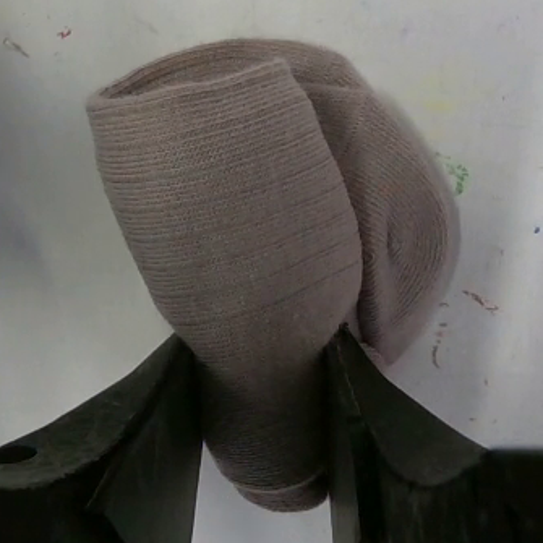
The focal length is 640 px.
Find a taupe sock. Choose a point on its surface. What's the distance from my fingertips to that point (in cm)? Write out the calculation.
Where the fingertips would meet: at (264, 335), depth ≈ 14.9 cm
Taupe sock: at (282, 209), depth ≈ 11.2 cm
Ahead = object depth - fingertip depth = 11.2 - 14.9 = -3.7 cm
Right of the fingertips ≈ 0.5 cm
Down from the fingertips ≈ -2.7 cm
Distance = √(ahead² + right² + down²) = √((-3.7)² + 0.5² + (-2.7)²) = 4.6 cm
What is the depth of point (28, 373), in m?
0.203
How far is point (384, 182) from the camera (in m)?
0.123
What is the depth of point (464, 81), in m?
0.127
